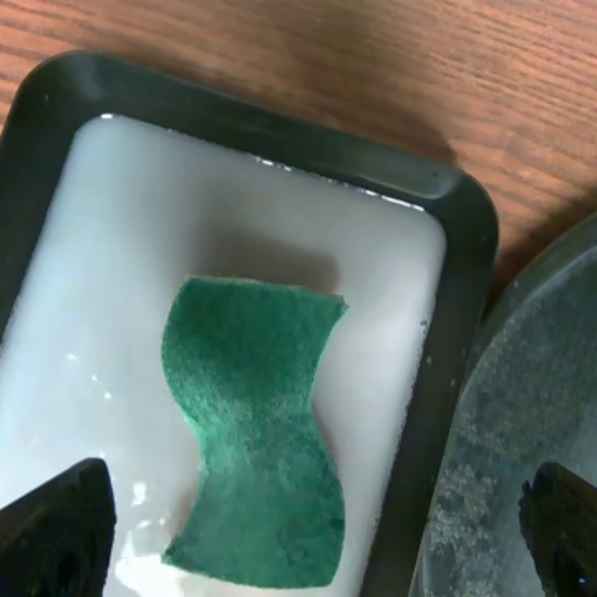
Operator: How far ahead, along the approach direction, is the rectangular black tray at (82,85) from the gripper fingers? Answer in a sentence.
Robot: Only counting the approach direction, the rectangular black tray is forward of the fingertip plane by 15.2 centimeters.
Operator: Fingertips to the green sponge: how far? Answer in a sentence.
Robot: The green sponge is located 11.4 centimeters from the end effector's fingertips.
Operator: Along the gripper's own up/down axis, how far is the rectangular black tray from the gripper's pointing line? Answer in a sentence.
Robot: The vertical component of the rectangular black tray's offset from the gripper axis, in the wrist image, is 5.5 centimeters up.
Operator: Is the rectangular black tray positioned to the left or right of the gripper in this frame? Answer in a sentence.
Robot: Measured against the claw, the rectangular black tray lies left.
